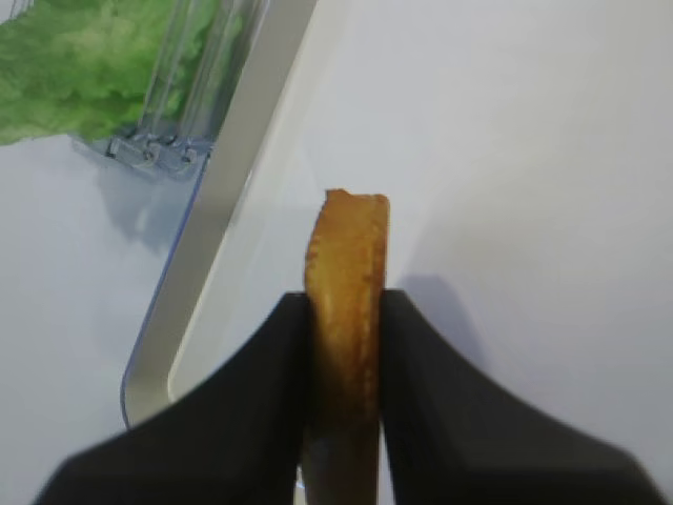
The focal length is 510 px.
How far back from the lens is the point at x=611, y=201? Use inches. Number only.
8

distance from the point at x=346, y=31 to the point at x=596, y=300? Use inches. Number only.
6

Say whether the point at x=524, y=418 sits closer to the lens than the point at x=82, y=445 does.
Yes

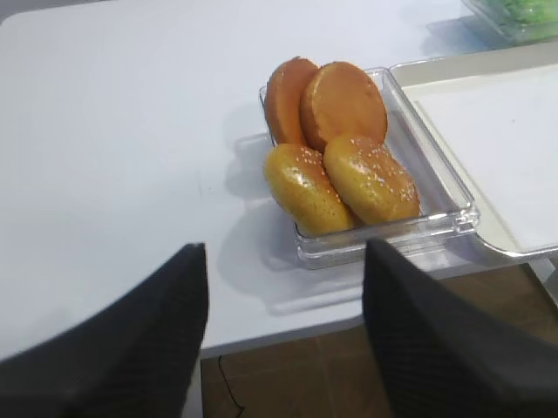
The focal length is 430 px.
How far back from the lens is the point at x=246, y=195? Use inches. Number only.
16

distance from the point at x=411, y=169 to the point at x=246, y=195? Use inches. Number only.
6

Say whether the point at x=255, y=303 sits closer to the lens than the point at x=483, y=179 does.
Yes

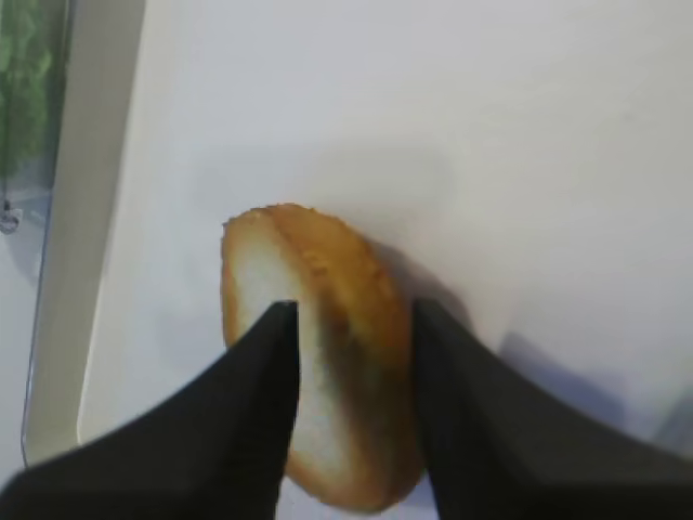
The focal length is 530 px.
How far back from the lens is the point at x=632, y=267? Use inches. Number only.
5

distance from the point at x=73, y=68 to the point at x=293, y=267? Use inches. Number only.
5

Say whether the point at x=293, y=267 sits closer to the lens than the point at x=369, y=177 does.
Yes

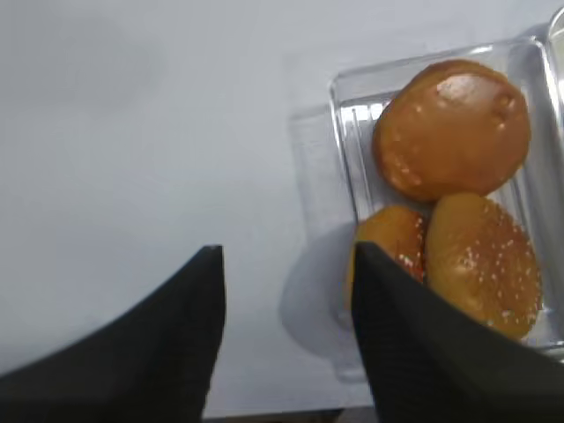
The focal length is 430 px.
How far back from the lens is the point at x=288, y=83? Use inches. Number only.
13

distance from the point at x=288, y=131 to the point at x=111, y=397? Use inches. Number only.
11

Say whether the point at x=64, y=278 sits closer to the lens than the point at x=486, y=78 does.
No

